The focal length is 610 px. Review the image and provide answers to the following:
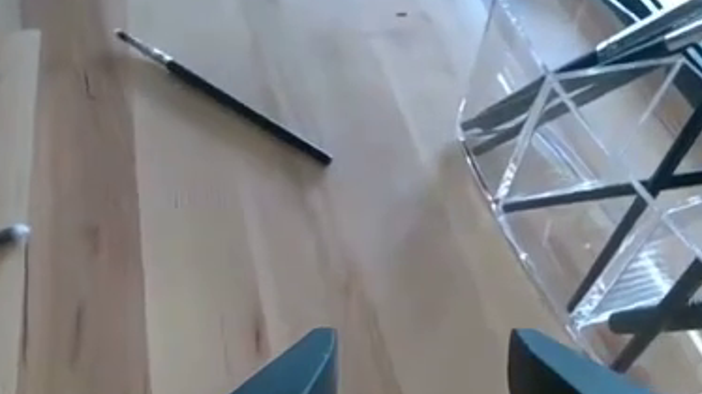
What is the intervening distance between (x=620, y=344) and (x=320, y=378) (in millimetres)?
198

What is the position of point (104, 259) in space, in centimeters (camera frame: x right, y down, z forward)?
(-9.8, 2.6, 24.9)

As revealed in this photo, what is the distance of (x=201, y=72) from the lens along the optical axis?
334 millimetres

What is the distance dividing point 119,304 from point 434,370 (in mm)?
123

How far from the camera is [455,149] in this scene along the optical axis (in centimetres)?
31.7

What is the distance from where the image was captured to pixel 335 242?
0.27 meters

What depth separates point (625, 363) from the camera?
9.09 inches

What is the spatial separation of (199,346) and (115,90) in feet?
0.50

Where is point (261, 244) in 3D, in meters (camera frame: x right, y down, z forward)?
(-0.037, 0.021, 0.263)

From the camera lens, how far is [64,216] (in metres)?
0.26

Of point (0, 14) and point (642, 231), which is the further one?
point (0, 14)

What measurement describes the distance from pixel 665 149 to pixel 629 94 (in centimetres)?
4.7

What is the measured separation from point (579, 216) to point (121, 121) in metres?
0.23

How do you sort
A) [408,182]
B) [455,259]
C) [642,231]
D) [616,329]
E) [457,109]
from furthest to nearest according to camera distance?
[457,109] → [408,182] → [455,259] → [616,329] → [642,231]

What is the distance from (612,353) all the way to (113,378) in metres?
0.19

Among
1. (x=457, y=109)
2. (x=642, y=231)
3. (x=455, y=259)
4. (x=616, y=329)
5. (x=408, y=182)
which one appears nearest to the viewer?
(x=642, y=231)

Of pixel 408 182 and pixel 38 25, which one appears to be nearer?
pixel 408 182

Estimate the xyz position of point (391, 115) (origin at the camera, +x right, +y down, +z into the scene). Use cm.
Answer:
(2.2, -4.2, 32.9)

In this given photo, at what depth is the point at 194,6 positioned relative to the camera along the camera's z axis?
1.222ft

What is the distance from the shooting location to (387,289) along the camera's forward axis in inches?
9.99

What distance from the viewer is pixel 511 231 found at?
282 mm

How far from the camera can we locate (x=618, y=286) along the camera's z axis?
0.24 m

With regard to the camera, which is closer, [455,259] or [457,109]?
[455,259]
